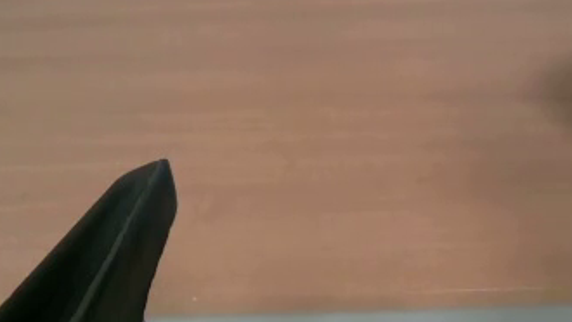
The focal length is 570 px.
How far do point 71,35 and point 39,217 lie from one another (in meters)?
0.335

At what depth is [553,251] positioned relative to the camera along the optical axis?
363 millimetres

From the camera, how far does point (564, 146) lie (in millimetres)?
455

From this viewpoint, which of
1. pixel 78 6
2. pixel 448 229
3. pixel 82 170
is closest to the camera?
pixel 448 229

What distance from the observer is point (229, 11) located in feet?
2.424

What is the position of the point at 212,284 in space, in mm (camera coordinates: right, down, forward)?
(-48, 82, 374)

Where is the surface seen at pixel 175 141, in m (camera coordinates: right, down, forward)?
(-0.095, -0.017, 0.511)

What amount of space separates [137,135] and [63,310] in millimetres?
450

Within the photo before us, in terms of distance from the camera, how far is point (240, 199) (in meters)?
0.438

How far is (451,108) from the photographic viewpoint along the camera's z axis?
0.516 m

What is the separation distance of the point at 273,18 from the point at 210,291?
1.412 ft

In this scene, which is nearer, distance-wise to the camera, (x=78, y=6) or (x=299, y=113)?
(x=299, y=113)

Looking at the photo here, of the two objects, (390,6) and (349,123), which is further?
(390,6)

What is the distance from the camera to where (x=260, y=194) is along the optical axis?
442 millimetres

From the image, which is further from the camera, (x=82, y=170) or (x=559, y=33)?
(x=559, y=33)

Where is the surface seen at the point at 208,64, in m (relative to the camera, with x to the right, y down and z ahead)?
(-0.080, -0.102, 0.624)

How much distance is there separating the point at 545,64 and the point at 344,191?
290 millimetres

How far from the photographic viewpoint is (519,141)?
466mm

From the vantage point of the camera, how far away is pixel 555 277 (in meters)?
0.346

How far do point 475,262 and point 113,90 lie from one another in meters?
0.403

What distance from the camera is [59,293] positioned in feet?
0.297

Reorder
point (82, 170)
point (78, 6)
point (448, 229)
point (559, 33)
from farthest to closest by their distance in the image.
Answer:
1. point (78, 6)
2. point (559, 33)
3. point (82, 170)
4. point (448, 229)

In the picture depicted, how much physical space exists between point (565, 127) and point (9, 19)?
681 millimetres
